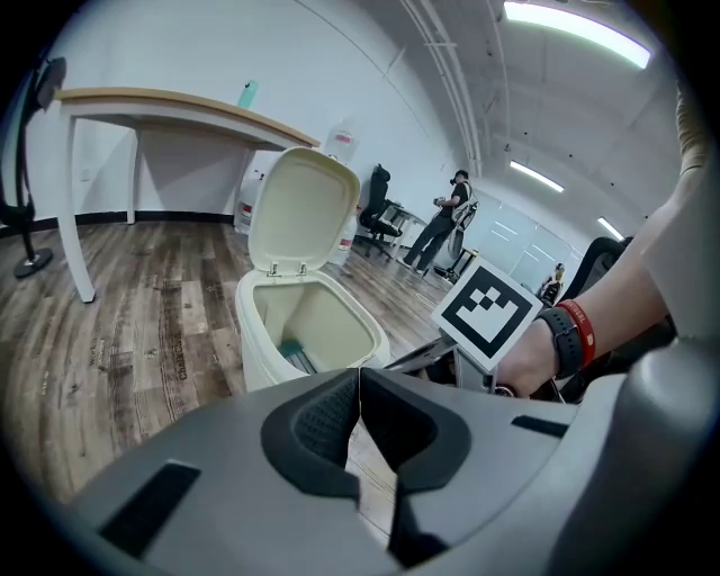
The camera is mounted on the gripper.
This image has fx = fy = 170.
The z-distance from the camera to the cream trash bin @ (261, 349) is 8.2 inches.
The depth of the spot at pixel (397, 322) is 52.0 inches.
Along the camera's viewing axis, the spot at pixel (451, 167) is 162.4 inches out.
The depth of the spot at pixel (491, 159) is 167.2 inches.
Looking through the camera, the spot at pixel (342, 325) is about 16.5 inches away.
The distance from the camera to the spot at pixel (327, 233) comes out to 15.3 inches.
